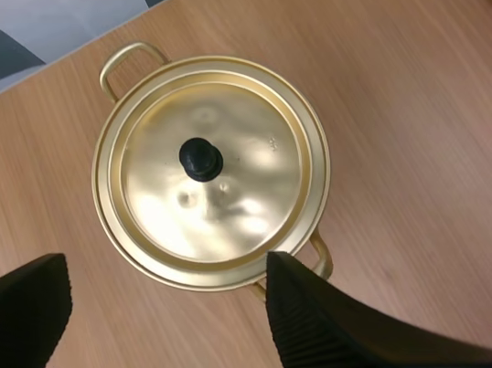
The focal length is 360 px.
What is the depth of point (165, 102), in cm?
26.8
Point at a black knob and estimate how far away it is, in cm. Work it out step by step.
Position in the image: (200, 158)
Endpoints: (184, 143), (216, 176)
Size in pixels = sqrt((216 - 184)^2 + (176 - 143)^2) = 46 px
Real size: about 3.1 cm
Depth = focal length * real size / size in pixels = 360 * 3.1 / 46 = 24.3 cm
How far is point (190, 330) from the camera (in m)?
0.347
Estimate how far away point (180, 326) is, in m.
0.349
